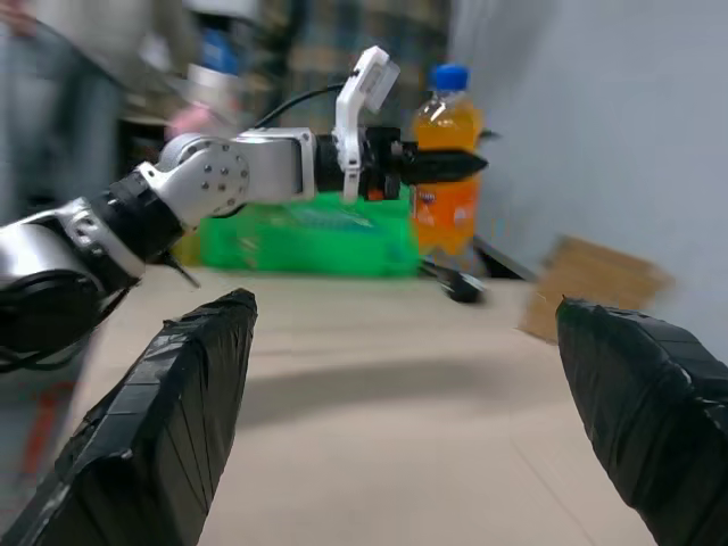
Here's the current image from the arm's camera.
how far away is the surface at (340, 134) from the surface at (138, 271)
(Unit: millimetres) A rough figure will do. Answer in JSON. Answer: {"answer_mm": 184}
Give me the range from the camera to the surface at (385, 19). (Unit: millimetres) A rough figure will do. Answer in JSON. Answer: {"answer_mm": 947}
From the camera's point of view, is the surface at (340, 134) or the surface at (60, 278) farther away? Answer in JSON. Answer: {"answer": "surface at (340, 134)"}
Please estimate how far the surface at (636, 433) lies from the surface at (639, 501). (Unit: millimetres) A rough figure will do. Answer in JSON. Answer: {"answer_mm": 11}
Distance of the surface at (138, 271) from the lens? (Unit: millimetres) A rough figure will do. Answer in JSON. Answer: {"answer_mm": 302}
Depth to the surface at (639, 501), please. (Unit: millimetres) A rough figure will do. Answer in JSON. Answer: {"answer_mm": 72}
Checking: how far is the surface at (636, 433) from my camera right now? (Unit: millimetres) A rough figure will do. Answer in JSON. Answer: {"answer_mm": 72}
